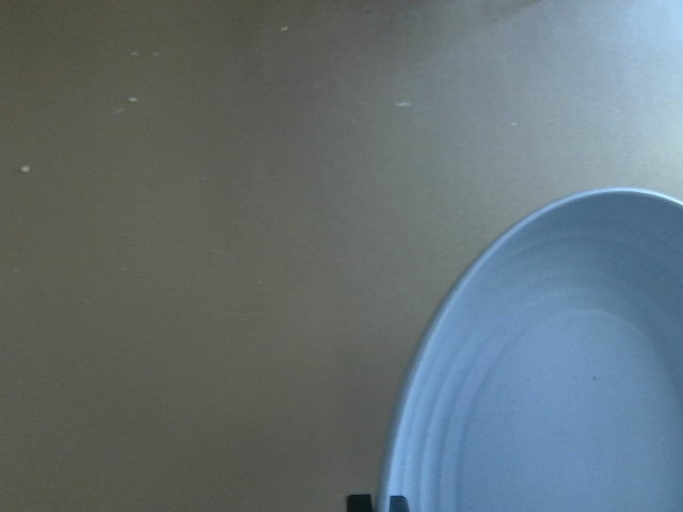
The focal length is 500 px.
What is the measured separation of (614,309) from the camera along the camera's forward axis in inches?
8.45

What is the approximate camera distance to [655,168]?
349mm

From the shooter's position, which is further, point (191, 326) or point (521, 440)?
point (191, 326)

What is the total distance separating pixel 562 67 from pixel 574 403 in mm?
214

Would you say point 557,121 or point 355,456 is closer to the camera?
point 355,456

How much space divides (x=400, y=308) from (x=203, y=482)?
0.409 feet

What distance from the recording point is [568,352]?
0.672 feet

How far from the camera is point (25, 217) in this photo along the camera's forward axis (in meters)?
0.192

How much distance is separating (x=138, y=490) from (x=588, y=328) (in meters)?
0.201

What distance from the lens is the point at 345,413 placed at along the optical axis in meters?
0.248

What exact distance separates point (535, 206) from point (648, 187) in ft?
0.355

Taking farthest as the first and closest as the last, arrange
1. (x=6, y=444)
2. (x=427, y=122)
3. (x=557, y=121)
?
(x=557, y=121), (x=427, y=122), (x=6, y=444)

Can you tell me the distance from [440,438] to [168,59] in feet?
0.626

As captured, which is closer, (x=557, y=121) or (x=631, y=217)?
(x=631, y=217)

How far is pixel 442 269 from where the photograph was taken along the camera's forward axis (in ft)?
0.895

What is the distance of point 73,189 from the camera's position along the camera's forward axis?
7.84 inches

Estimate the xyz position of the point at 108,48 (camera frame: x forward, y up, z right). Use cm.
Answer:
(20.5, 8.7, -9.7)

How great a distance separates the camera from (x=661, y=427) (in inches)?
8.81

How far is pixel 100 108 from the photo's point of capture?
0.668 feet

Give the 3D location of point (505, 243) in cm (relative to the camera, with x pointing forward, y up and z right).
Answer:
(18.4, 0.6, 6.0)

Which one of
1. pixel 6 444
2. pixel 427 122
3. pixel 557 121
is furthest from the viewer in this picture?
pixel 557 121

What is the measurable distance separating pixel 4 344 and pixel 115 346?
3.9 cm

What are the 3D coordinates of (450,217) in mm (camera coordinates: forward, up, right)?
(276, 23, 60)
